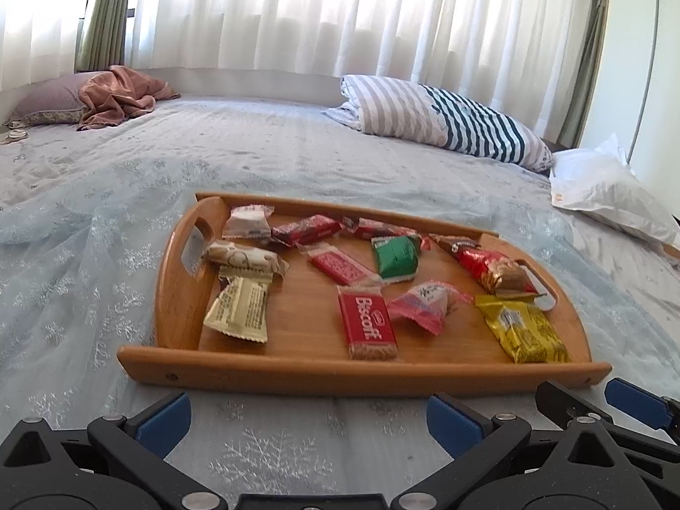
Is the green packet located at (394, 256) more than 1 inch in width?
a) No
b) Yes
b
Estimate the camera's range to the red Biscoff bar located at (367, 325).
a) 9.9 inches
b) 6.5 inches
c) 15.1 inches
a
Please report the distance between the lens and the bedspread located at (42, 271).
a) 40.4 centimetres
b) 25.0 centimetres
b
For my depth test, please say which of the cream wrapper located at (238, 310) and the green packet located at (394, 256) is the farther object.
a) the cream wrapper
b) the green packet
b
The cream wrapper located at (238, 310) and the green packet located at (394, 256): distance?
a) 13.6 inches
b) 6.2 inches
b
